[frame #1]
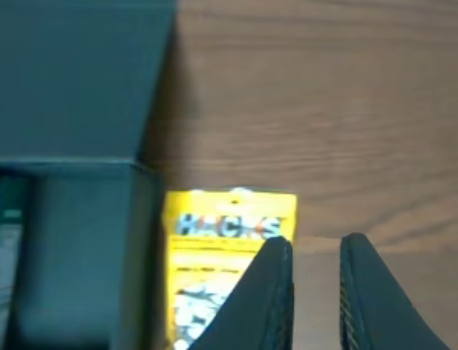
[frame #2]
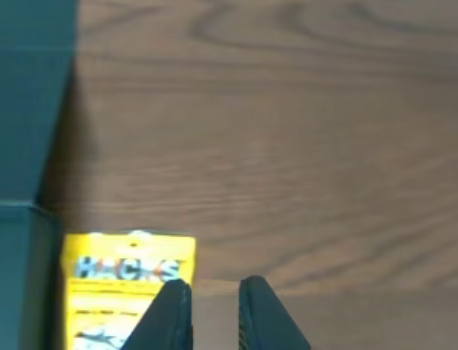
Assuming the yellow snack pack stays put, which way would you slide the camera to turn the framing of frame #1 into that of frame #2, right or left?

right

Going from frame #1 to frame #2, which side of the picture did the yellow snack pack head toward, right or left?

left

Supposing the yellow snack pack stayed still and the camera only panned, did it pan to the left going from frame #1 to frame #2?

no

